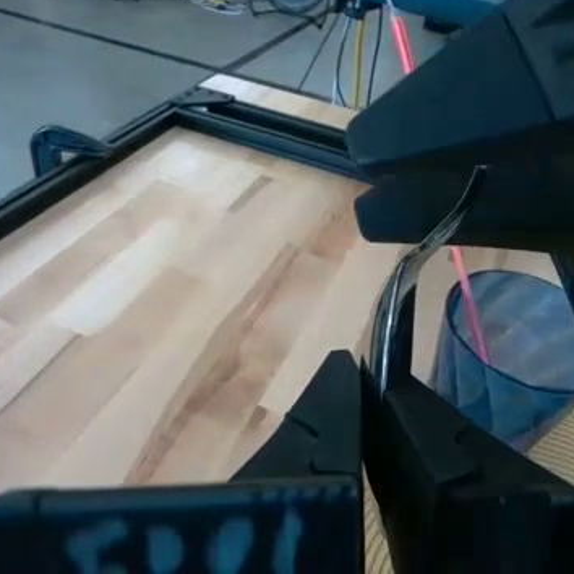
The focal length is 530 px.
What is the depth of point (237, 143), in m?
0.625
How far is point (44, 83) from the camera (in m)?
2.570
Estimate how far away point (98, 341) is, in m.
0.380
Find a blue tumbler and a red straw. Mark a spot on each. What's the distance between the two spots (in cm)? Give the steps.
Blue tumbler: pixel (524, 351), depth ≈ 32.0 cm
Red straw: pixel (475, 326), depth ≈ 29.9 cm
Offset in the image plane ≈ 4.0 cm
Depth offset = 32.0 - 29.9 = 2.1 cm
Distance = √(offset in the image plane² + depth offset²) = √(4.0² + 2.1²) = 4.5 cm
